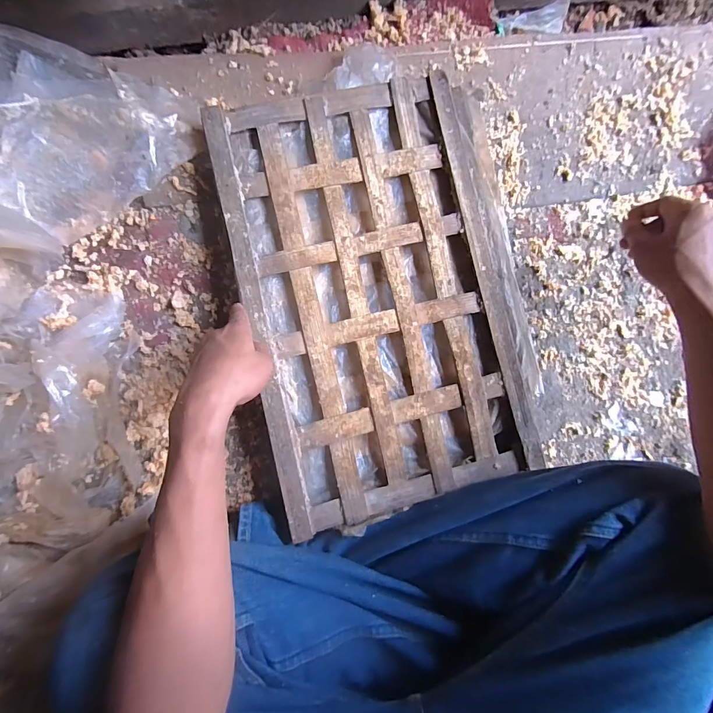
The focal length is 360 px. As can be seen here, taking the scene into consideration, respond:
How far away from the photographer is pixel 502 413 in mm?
452

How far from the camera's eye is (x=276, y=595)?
325 mm

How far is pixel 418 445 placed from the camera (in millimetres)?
455

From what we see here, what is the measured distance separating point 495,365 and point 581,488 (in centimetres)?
16.6

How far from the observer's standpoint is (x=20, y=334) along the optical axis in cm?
44.3

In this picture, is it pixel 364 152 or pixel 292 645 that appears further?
pixel 364 152

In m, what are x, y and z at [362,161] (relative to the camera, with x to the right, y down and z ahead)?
(0.007, -0.252, 0.461)

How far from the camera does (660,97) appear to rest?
22.00 inches

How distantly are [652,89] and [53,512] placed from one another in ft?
3.300

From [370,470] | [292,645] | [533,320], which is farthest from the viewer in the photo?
[533,320]

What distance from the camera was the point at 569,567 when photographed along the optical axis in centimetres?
31.4

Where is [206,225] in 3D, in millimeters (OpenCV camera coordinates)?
(-202, -177, 481)

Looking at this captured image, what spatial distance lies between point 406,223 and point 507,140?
22.3 cm

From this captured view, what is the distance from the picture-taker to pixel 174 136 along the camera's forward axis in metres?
0.457

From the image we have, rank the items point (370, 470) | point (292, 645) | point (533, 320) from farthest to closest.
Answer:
point (533, 320)
point (370, 470)
point (292, 645)

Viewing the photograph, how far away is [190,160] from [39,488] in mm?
436

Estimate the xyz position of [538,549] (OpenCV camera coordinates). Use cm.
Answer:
(16.9, 17.9, 33.1)

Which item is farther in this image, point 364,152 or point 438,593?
point 364,152

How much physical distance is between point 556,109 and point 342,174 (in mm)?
355

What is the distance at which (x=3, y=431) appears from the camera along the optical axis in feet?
1.250

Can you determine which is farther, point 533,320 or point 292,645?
point 533,320

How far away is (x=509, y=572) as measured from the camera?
0.337 meters

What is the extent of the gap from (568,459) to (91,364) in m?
0.625
